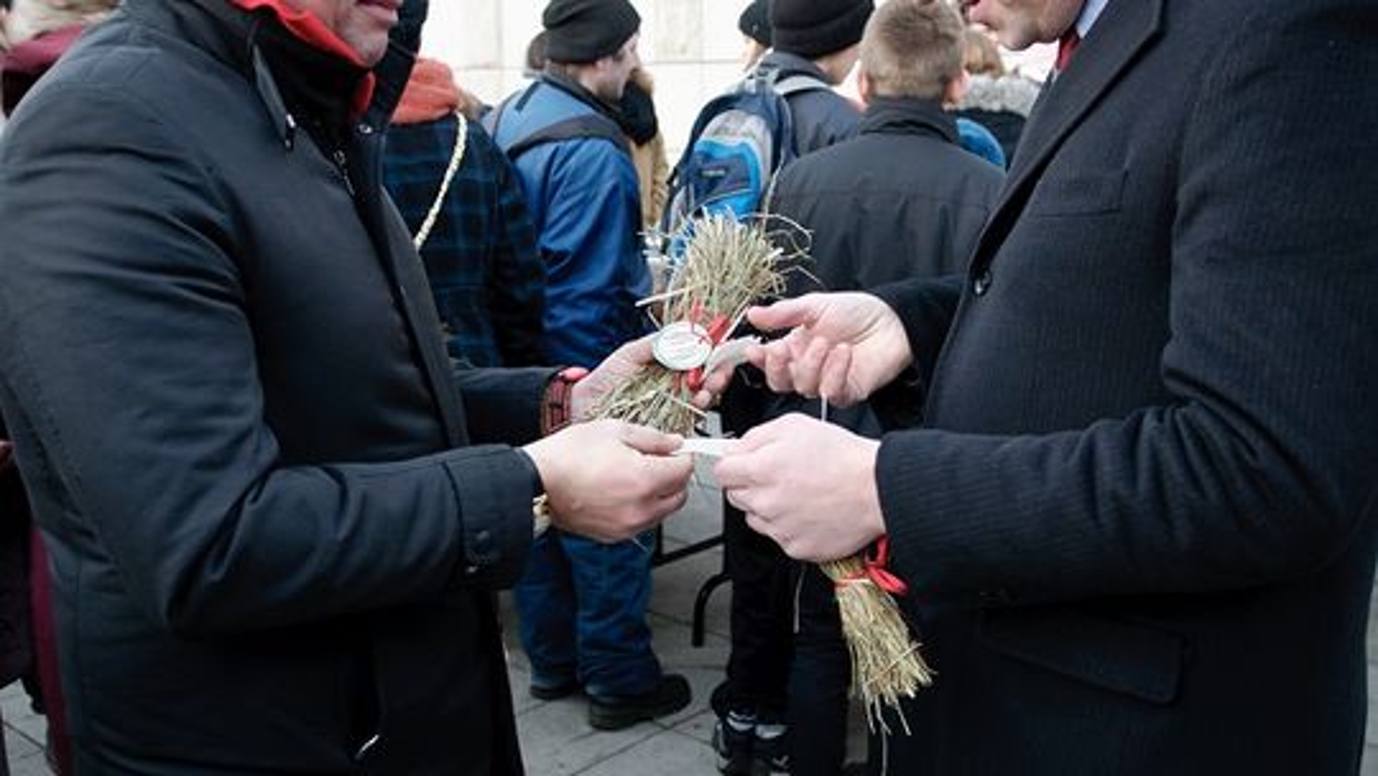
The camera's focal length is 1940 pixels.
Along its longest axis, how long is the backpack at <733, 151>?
0.48 meters.
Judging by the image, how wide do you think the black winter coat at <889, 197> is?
0.45 meters.
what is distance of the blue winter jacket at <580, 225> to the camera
4.31 meters.
